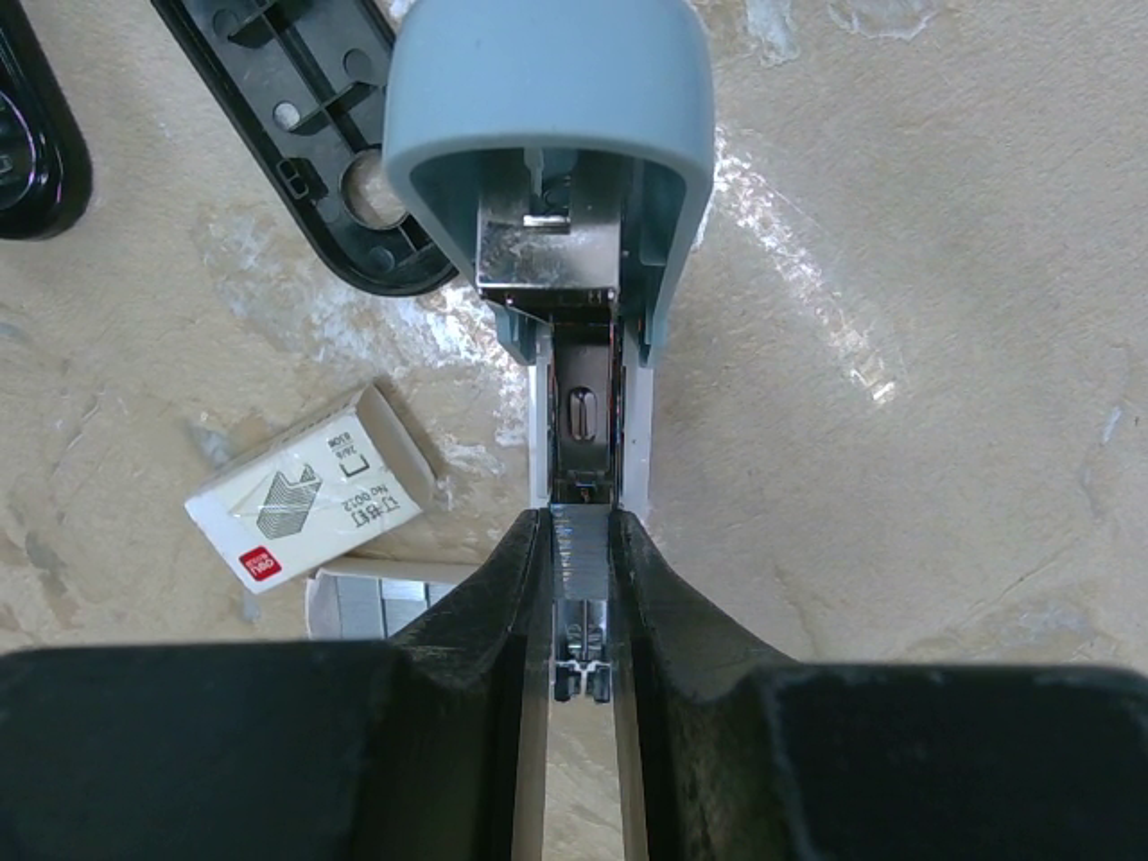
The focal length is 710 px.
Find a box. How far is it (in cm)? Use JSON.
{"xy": [341, 479], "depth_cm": 16.9}
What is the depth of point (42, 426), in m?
0.19
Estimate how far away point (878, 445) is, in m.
0.18
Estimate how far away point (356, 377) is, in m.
0.18
